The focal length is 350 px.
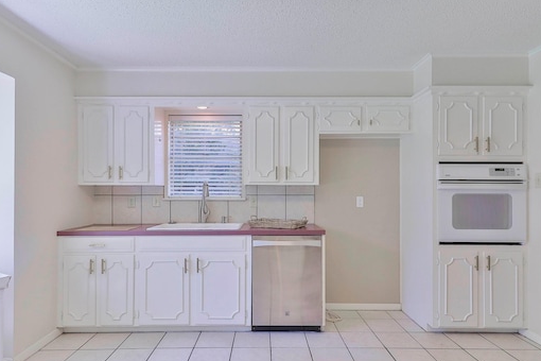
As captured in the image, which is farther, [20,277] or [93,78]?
[93,78]

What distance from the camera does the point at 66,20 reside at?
7.64 ft

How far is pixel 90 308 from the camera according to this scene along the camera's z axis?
9.48ft

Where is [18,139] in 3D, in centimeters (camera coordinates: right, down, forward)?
(-178, -29, 243)

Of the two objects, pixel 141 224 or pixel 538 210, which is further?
pixel 141 224

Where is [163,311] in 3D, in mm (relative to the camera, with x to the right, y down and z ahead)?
(-908, 1115, 2909)

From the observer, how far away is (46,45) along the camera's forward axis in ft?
8.93

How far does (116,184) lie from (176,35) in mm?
1474

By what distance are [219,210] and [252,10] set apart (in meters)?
1.94

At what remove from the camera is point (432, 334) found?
115 inches

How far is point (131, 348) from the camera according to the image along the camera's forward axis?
8.66 ft

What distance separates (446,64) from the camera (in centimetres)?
295

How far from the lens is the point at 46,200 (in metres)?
2.73

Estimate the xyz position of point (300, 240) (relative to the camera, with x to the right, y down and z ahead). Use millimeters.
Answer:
(255, 510, 2929)

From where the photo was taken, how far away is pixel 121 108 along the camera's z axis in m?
3.21

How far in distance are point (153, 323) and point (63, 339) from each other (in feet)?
2.36

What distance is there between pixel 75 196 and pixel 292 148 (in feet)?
6.70

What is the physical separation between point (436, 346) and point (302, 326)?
105 centimetres

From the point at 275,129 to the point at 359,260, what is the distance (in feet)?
5.23

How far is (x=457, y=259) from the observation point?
2.89 metres

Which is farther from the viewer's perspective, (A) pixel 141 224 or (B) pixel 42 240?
(A) pixel 141 224
